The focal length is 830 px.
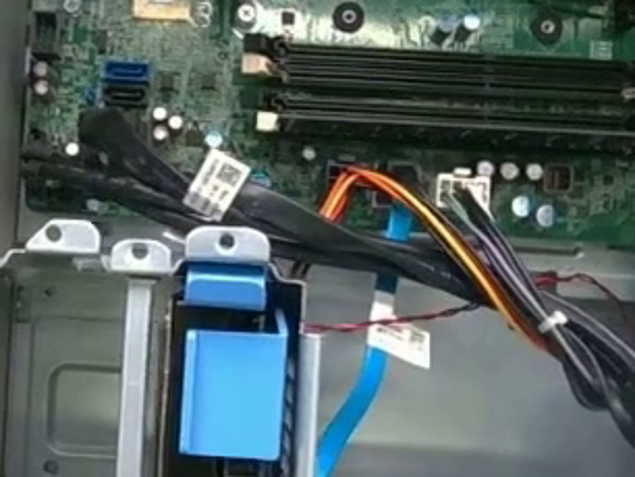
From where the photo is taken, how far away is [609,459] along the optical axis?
345mm

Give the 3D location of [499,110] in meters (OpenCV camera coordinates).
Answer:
(0.065, -0.046, 0.317)

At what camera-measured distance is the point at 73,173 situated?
0.846ft

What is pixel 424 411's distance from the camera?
0.34 metres

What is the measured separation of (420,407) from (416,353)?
2.88 inches

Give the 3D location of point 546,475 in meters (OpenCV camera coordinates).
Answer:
(0.090, 0.095, 0.341)

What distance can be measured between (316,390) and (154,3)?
187mm

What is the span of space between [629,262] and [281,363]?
21.0 centimetres

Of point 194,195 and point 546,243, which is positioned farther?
point 546,243

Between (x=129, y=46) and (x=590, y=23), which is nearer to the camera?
(x=129, y=46)

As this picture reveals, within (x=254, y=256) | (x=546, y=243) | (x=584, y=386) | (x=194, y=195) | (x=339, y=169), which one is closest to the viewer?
(x=254, y=256)

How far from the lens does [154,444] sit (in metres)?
0.17

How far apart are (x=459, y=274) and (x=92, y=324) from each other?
0.14 meters

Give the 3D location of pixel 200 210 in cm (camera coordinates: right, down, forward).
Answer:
(-3.6, -0.8, 24.9)

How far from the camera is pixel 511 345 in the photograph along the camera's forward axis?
343mm

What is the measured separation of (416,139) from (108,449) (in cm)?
16.7

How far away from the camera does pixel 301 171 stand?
313 mm

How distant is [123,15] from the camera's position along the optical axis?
309mm

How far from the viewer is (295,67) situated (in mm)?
307

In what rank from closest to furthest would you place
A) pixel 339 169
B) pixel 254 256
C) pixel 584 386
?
pixel 254 256
pixel 584 386
pixel 339 169

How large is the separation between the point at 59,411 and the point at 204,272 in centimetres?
17.6

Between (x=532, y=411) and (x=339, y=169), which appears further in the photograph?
(x=532, y=411)

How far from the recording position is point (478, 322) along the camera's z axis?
13.44 inches
